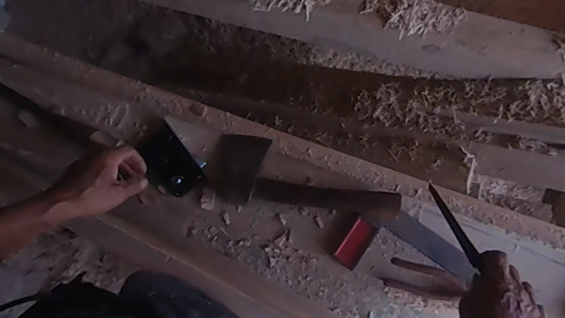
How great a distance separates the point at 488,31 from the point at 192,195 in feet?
1.86

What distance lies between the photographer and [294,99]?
102.0 centimetres

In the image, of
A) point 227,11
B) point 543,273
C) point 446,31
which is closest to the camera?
point 543,273

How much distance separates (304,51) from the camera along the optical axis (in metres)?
1.25

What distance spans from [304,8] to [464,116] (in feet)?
1.24

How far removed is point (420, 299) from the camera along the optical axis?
4.107 ft

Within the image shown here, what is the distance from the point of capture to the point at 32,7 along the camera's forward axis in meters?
1.40

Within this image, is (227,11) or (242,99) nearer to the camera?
(227,11)

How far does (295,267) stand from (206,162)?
740mm

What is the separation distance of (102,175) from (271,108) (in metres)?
0.58

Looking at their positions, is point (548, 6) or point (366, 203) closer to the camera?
point (366, 203)

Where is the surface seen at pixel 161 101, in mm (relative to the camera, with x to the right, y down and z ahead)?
(-228, -108, 777)

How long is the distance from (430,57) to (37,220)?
67.5 cm

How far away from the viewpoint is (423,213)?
2.131 feet

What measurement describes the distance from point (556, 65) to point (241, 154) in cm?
54.8

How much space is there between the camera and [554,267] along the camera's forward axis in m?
0.62

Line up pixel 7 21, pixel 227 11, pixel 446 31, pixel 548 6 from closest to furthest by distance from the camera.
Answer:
pixel 446 31
pixel 227 11
pixel 548 6
pixel 7 21

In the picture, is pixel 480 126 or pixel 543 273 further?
pixel 480 126

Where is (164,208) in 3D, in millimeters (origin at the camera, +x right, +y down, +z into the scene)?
(-385, 162, 1342)

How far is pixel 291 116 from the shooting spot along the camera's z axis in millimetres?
1012

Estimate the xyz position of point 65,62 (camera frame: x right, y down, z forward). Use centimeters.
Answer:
(-42.6, -19.0, 80.9)

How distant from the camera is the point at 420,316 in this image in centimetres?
125.9

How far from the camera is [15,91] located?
2.372ft
